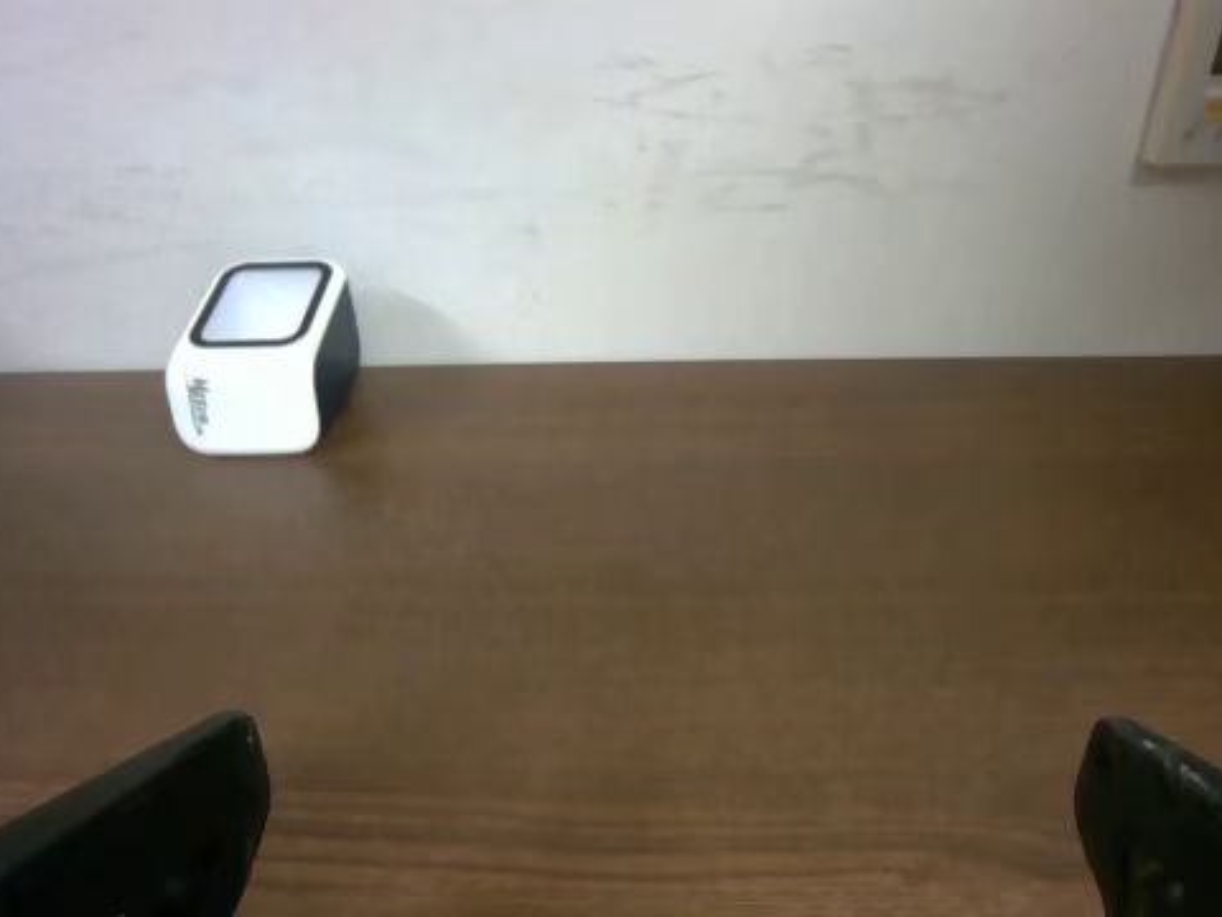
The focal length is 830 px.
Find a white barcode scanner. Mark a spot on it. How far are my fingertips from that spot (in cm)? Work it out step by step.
Where the fingertips would meet: at (665, 759), depth ≈ 9.5 cm
White barcode scanner: at (263, 357), depth ≈ 49.2 cm
Forward = object depth - fingertip depth = 49.2 - 9.5 = 39.7 cm
Right of the fingertips ≈ -24.1 cm
Down from the fingertips ≈ -9.3 cm
Total distance = sqrt(forward^2 + right^2 + down^2) = sqrt(39.7^2 + (-24.1)^2 + (-9.3)^2) = 47.4 cm
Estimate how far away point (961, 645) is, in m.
0.355
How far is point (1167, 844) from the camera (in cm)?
7.8
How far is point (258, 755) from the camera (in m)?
0.095
